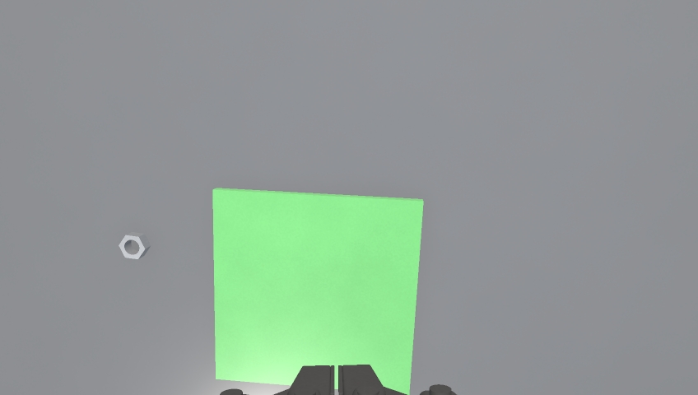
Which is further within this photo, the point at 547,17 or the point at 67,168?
the point at 67,168

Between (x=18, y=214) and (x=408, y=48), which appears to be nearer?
(x=408, y=48)

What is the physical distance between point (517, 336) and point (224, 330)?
0.395ft

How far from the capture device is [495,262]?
0.590 ft

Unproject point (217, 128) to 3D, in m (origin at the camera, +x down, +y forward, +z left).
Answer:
(-0.027, 0.178, 0.051)

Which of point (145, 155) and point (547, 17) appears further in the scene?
point (145, 155)

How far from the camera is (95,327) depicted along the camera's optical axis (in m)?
0.20

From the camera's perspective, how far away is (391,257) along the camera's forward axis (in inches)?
7.01

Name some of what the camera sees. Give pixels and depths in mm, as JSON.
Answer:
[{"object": "nut", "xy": [128, 248], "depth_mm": 188}, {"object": "tile", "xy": [314, 284], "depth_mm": 183}]

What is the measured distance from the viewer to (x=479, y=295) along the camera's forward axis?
0.600ft

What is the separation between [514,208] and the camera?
0.17m

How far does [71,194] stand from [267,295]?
0.09 meters

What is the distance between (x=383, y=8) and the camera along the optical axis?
0.542ft

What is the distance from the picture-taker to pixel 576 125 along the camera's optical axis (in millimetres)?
168

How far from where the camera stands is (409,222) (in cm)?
17.5

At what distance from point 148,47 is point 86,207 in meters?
0.07

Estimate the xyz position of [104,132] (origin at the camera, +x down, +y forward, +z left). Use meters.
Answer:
(-0.026, 0.182, 0.098)

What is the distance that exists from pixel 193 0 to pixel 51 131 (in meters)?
0.08
